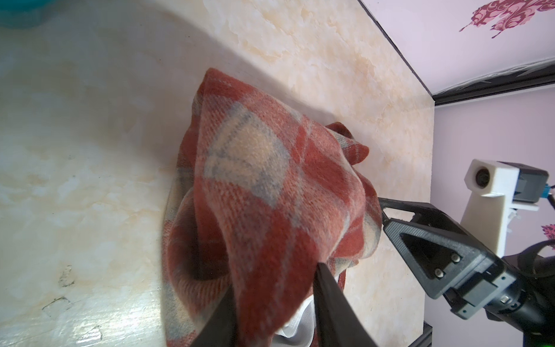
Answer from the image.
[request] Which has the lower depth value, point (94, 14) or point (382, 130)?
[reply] Point (94, 14).
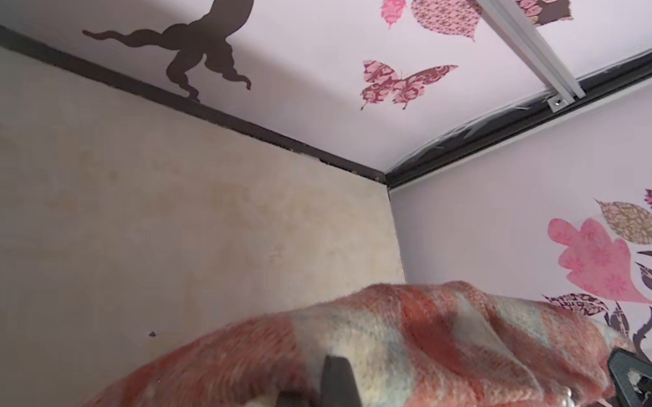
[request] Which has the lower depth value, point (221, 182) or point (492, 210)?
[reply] Point (221, 182).
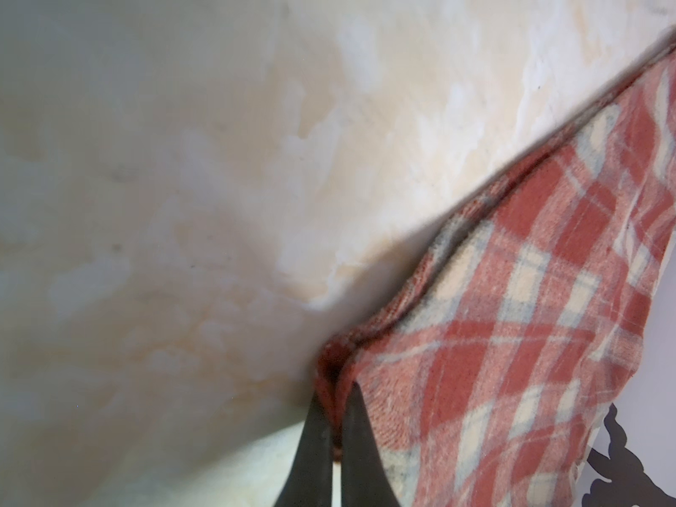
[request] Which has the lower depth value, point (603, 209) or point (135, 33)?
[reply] Point (135, 33).
